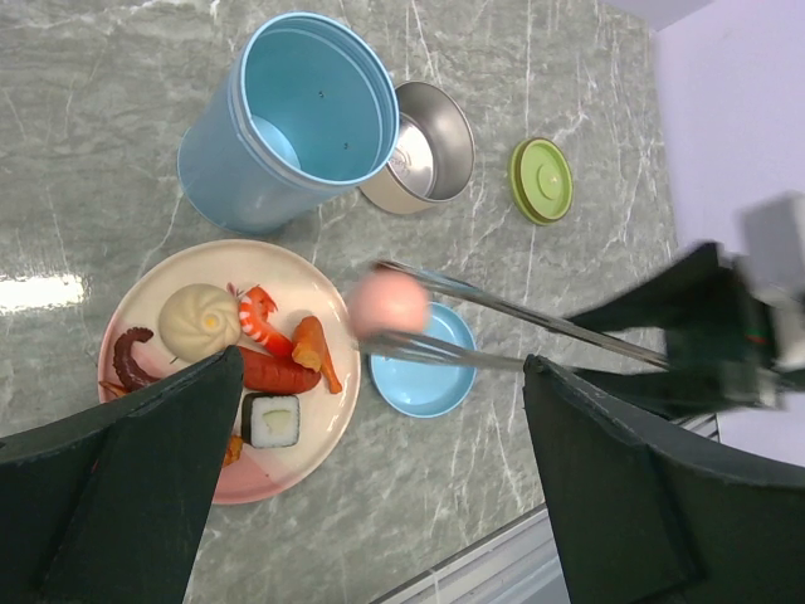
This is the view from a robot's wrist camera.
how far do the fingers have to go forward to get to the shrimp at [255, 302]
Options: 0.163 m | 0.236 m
0.163 m
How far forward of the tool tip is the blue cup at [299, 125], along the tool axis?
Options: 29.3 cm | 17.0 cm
29.3 cm
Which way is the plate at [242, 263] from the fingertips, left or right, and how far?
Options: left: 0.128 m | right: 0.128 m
left: 0.128 m
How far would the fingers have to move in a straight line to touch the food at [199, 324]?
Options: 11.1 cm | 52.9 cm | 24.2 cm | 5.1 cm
24.2 cm
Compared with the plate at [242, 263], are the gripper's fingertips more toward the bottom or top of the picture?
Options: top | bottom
bottom
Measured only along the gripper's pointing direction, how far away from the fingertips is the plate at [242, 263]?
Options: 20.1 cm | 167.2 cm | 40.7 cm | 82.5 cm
20.1 cm
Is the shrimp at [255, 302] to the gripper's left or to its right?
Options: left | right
left
